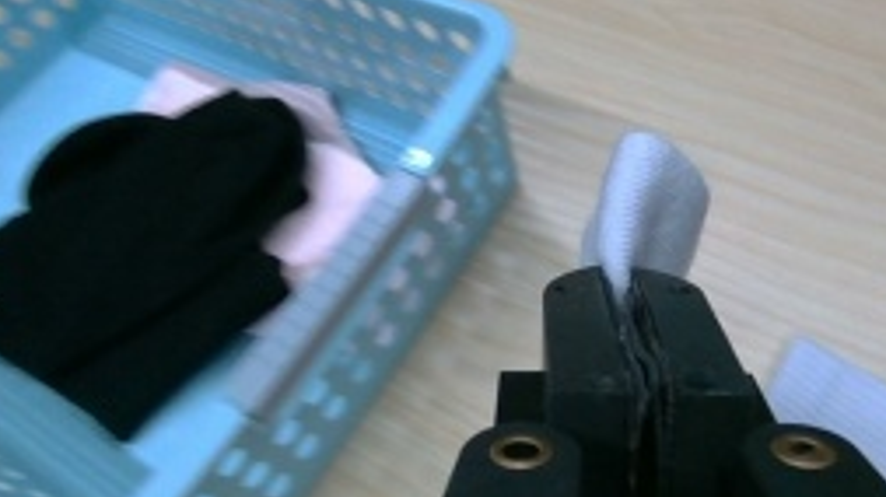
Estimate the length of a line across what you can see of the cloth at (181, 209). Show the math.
Physical span ≈ 14.1 cm
Opposite edges: (26, 365), (286, 105)
Span in the image = √((286 − 26)² + (365 − 105)²) = 368 px
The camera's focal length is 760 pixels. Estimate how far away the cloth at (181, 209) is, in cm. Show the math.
Depth = focal length × physical span / span in the image = 760 × 14.1 / 368 = 29.1 cm
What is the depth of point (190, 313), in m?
0.29
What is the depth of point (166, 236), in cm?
29.5
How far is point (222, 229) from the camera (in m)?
0.29
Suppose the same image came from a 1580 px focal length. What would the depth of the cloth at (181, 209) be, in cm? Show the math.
Depth = focal length × physical span / span in the image = 1580 × 14.1 / 368 = 60.5 cm
